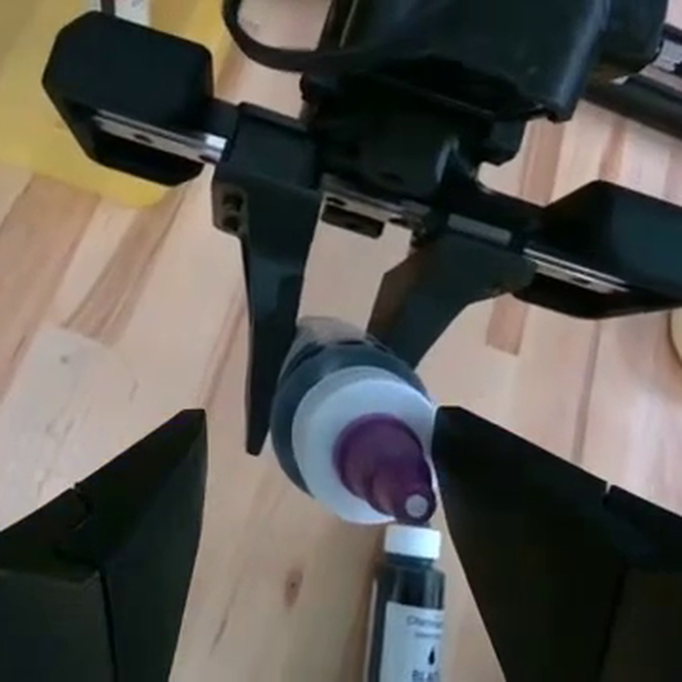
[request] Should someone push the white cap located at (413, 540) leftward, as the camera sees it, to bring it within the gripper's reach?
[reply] Yes.
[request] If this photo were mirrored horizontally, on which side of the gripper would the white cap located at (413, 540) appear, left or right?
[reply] Left.
